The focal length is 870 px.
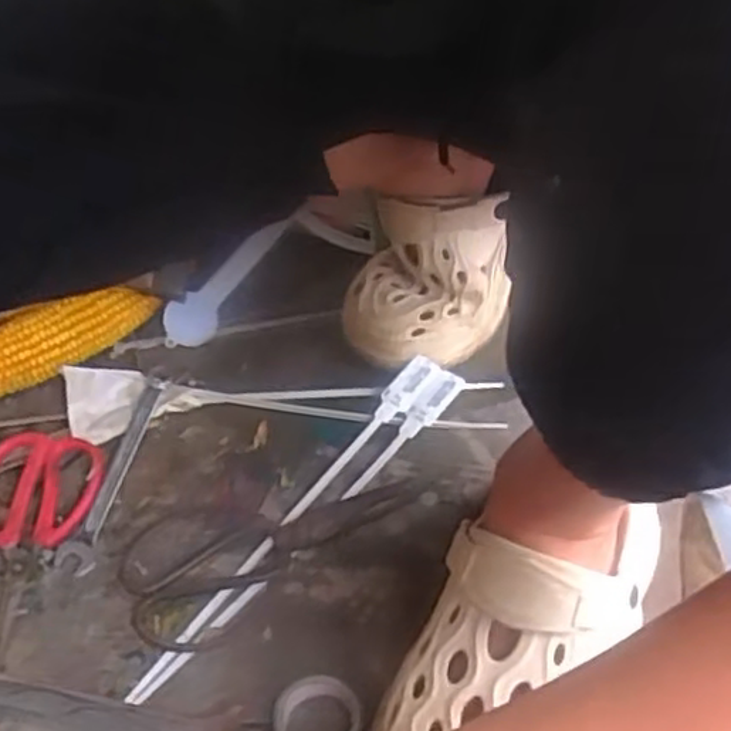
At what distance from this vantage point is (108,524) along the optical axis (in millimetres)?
577

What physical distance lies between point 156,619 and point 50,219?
0.245 metres

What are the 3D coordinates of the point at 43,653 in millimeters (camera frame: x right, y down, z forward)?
(-189, 169, 510)

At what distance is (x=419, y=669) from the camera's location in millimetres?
446

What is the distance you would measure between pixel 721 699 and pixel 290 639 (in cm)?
34.2

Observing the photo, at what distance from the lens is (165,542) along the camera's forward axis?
1.860ft

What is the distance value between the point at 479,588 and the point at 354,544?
13.6cm

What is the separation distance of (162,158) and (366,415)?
0.824 ft

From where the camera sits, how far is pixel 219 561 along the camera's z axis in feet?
1.830

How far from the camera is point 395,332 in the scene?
2.128ft

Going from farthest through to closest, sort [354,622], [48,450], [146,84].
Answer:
[48,450] → [354,622] → [146,84]

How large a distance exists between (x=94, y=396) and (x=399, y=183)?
0.270m

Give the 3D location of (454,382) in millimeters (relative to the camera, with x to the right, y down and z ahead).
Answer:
(66, 13, 643)

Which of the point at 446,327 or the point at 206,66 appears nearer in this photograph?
the point at 206,66

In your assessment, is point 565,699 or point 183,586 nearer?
point 565,699

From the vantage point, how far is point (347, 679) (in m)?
0.503

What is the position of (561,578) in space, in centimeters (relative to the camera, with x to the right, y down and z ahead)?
(9.8, 10.7, 43.6)

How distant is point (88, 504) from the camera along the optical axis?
57.6cm

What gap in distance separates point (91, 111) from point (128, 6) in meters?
0.061

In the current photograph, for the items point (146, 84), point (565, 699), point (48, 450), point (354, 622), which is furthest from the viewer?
point (48, 450)

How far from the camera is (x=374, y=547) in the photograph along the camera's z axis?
22.18 inches

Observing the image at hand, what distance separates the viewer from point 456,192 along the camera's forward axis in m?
0.655

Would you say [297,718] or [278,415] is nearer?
[297,718]
